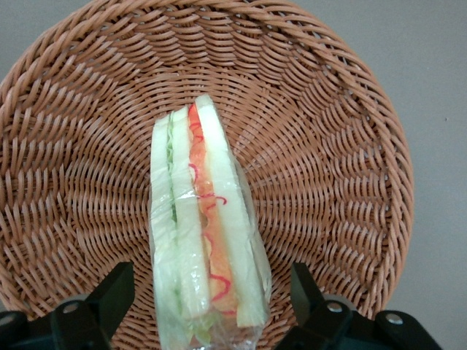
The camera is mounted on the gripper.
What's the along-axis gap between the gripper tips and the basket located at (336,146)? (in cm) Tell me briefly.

Something like 6.1 centimeters.

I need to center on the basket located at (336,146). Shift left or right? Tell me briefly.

Should be right.

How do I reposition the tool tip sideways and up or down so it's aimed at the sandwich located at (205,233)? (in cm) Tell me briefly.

Shift it 0.2 centimeters left and 3.1 centimeters up.

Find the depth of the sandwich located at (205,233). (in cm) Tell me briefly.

I'd say 13.4 centimeters.

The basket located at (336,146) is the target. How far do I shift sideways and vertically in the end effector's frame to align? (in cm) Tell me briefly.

Move 8.9 centimeters right and 6.8 centimeters up.

